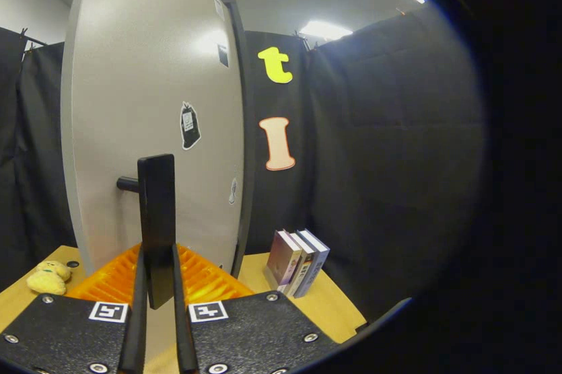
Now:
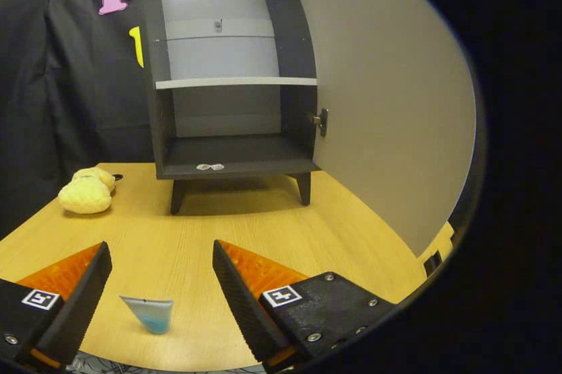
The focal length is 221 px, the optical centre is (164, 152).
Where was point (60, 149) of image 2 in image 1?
[29, 226]
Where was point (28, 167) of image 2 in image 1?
[2, 238]
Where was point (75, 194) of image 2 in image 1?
[38, 284]
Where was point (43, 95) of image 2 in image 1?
[13, 176]
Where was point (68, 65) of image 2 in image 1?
[35, 149]
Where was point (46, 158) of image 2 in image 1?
[17, 231]
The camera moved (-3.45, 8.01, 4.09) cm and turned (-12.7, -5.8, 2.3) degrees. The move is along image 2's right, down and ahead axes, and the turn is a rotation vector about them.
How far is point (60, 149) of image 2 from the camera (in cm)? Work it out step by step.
In image 1: (29, 226)
Lens distortion: too large to triangulate
Depth by eye ≈ 30.1 cm
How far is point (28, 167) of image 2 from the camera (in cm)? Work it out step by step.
In image 1: (2, 238)
Lens distortion: too large to triangulate
Depth by eye ≈ 26.7 cm
